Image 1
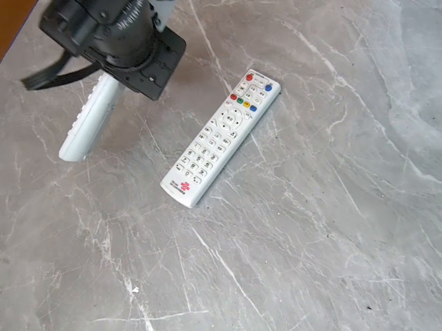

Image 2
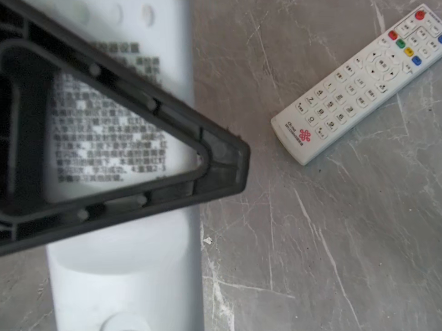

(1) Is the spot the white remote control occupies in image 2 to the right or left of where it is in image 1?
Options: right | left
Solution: right
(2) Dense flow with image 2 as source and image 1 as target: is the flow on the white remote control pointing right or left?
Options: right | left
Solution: left
